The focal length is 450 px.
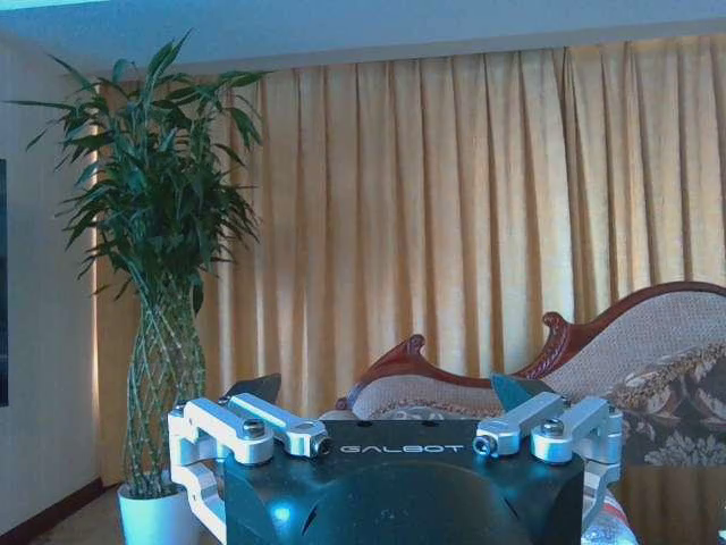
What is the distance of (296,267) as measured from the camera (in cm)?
248.3

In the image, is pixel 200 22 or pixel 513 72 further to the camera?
pixel 513 72

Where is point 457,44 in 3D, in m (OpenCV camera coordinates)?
(0.478, -1.201, 2.301)

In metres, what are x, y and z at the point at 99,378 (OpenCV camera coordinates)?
(-1.513, 0.577, 2.521)

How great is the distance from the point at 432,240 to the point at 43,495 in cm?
231.1

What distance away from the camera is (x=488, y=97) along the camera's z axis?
7.902ft

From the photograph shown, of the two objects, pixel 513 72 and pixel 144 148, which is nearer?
pixel 144 148

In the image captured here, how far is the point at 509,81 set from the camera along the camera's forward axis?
7.866 feet

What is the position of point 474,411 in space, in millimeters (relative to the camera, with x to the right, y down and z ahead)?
(403, 496, 1644)

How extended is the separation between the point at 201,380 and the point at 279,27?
5.277 ft

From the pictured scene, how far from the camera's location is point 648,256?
232.7cm

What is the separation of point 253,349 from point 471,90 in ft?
6.072

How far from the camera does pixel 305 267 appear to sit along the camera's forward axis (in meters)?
2.478

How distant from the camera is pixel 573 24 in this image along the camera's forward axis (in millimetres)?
2107

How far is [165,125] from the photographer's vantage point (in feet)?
6.480

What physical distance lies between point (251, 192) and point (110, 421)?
1525 mm

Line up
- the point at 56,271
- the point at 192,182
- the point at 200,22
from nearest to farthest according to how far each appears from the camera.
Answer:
the point at 192,182 < the point at 200,22 < the point at 56,271

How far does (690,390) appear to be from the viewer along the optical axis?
1.486 m

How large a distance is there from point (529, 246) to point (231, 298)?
1639mm

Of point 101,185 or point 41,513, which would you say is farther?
point 41,513

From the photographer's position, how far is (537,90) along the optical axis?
236.9cm

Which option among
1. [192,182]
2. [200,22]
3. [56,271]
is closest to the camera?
[192,182]

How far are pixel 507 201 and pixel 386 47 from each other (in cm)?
102.2
